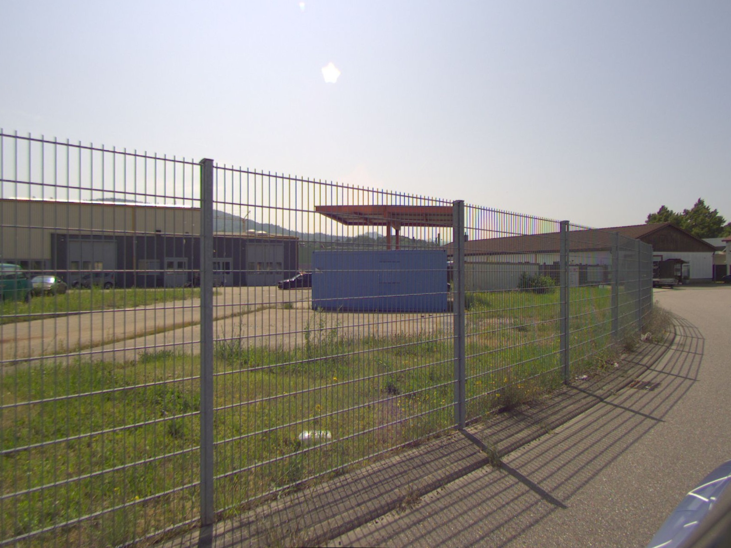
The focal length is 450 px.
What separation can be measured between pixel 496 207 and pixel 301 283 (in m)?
36.0

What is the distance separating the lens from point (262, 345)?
954 centimetres

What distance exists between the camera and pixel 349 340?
1015cm

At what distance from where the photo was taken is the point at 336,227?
10.5 ft

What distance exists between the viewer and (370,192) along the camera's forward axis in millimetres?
3578

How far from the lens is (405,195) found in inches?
132

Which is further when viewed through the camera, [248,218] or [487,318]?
[487,318]

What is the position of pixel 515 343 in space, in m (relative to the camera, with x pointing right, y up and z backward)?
(2.75, -1.23, -8.57)

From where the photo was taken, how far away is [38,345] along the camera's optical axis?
33.8ft

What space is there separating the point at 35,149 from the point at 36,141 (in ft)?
0.11

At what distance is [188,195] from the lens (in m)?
2.49

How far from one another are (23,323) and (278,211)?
15694mm

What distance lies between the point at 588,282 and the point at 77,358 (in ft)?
30.6

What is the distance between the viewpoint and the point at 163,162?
94.1 inches

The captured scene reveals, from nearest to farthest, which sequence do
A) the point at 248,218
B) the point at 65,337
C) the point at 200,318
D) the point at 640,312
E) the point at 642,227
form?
the point at 248,218, the point at 640,312, the point at 65,337, the point at 200,318, the point at 642,227

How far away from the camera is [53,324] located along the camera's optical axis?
46.1ft

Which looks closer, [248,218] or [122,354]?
[248,218]

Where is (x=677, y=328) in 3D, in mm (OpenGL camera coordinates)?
(7778, -1292, -11838)

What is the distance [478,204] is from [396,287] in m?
1.38

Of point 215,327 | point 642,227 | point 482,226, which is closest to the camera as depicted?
point 482,226

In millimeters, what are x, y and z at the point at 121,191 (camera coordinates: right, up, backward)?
(-1278, 416, -2295)

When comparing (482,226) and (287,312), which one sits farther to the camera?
(287,312)

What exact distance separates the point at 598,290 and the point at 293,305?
15721 mm
